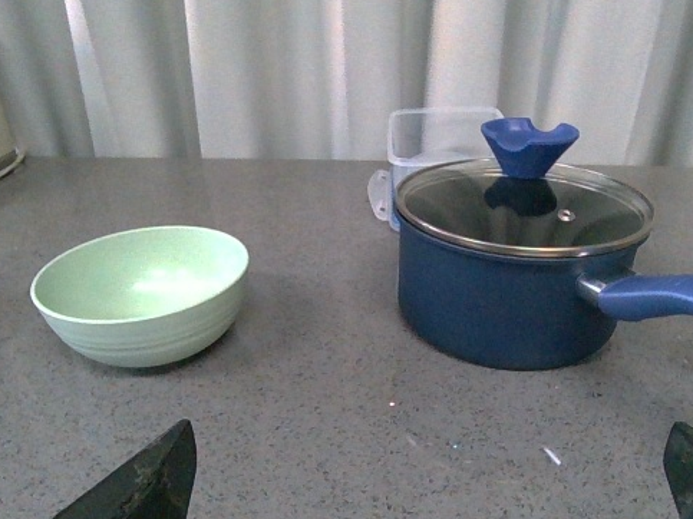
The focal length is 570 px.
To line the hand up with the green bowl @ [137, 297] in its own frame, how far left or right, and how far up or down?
It's 18.3 cm to the left and 13.5 cm down in the gripper's frame.

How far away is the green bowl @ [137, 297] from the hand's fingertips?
37.0 cm, roughly.

